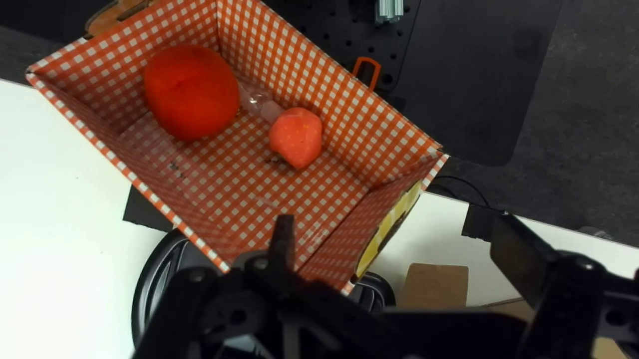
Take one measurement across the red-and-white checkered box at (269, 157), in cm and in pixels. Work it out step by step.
Real size: about 24.8 cm
Edge pixels: (110, 29), (379, 246)
Apparent size = sqrt((379 - 110)^2 + (246 - 29)^2) = 346 px
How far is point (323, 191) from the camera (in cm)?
35.6
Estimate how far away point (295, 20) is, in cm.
39.7
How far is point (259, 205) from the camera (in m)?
0.34
